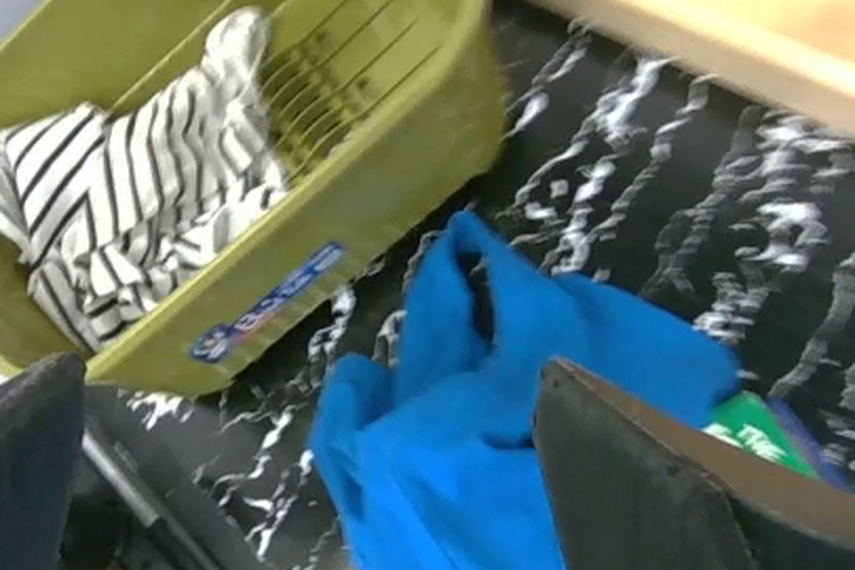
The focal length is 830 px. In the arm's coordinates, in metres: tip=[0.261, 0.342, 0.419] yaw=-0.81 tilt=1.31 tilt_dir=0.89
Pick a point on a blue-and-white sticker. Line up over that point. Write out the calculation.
Blue-and-white sticker: pixel (262, 315)
Spot straight below the gripper: (610, 546)
Offset right in the picture ~ -0.189 m
Offset up in the picture ~ 0.148 m
Picture right, in the arm's axes = (cos(yaw), sin(yaw)) = (cos(-0.81), sin(-0.81)) = (0.689, -0.724)
Picture up, in the arm's axes = (-sin(yaw), cos(yaw)) = (0.724, 0.689)
Move = offset right * picture right + offset up * picture up = -0.189 * (0.689, -0.724) + 0.148 * (0.724, 0.689) = (-0.023, 0.239) m
Goal = tip + move = (0.261, 0.342) + (-0.023, 0.239) = (0.238, 0.581) m
Distance to move = sqrt((-0.023)**2 + 0.239**2) = 0.240 m
Lined up before the move (within 0.02 m)? 0.240 >= 0.02, so no
